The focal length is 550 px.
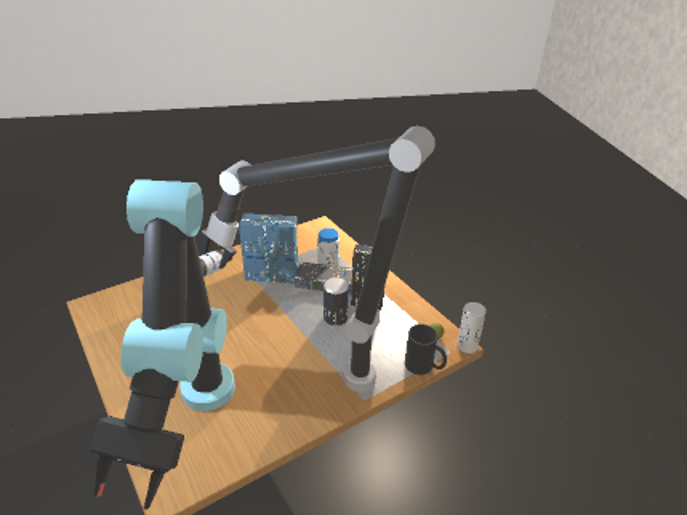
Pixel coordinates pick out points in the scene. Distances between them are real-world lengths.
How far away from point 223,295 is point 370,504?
825 mm

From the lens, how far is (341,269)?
5.366 feet

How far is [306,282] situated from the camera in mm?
1602

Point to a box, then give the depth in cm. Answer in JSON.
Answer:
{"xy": [269, 247], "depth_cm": 156.3}

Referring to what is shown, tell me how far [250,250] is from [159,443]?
0.783m

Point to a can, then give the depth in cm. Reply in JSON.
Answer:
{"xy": [471, 327], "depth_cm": 136.7}

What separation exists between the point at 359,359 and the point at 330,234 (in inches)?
18.88

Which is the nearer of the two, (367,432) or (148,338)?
(148,338)

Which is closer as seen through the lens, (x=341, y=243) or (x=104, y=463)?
(x=104, y=463)

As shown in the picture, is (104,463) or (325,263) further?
(325,263)

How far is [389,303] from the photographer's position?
1.576m

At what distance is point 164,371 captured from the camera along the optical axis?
865mm

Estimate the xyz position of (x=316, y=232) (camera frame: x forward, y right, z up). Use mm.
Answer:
(1860, -93, 84)

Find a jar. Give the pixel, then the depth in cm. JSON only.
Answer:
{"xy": [329, 247], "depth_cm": 162.7}

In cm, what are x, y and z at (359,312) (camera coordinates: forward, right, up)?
(118.8, 3.4, -11.9)

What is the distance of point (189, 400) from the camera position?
1243mm

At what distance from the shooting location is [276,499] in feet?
5.816

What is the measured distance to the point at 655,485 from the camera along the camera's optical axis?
1.855m

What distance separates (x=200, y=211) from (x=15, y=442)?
147.8cm

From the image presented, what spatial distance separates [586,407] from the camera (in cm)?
210.6
